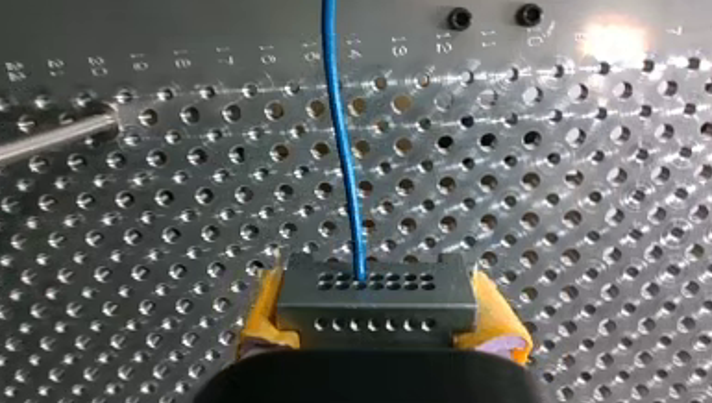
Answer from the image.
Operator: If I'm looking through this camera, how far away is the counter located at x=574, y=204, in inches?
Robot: About 10.6 inches from the camera.
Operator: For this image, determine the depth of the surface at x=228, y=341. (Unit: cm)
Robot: Approximately 30.5 centimeters.
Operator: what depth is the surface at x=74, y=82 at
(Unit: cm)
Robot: That's 26.6 centimeters.
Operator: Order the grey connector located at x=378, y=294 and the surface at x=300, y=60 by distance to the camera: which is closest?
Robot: The nearer one is the grey connector located at x=378, y=294.
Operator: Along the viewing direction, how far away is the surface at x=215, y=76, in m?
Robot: Estimated at 0.261 meters.
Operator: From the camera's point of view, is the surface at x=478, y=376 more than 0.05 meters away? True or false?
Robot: True
